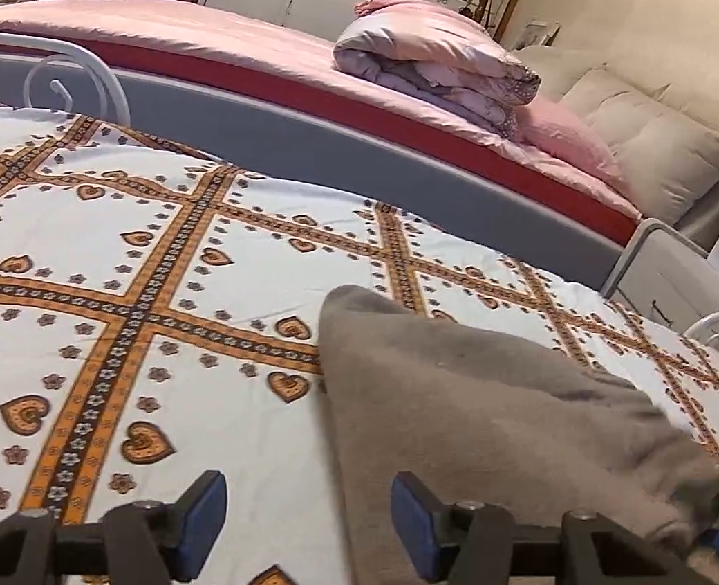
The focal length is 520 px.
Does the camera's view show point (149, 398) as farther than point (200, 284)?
No

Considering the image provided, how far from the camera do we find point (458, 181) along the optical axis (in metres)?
1.201

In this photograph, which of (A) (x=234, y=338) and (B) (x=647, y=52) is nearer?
(A) (x=234, y=338)

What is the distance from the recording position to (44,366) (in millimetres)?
241

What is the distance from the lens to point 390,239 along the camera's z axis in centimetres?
57.4

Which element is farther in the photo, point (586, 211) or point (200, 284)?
point (586, 211)

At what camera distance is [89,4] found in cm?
128.7

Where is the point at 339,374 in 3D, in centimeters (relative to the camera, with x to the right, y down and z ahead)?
(-1.1, 4.7, 29.1)

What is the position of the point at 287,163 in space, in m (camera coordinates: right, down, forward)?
(-0.157, -0.295, 1.137)

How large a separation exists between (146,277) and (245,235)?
12.9cm

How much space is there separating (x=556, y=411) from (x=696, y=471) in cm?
10.8

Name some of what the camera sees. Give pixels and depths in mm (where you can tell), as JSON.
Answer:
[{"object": "folded quilt", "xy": [434, 59], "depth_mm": 1257}, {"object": "pink cover", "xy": [200, 30]}, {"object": "patterned bedspread", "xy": [46, 278], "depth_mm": 302}]

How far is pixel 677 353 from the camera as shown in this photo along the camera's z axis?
707 millimetres

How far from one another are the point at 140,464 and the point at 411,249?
412 mm

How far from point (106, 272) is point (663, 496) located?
391mm

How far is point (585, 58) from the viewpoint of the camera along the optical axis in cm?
212.6

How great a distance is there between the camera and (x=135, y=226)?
39.8 cm

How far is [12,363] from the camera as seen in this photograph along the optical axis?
0.765ft
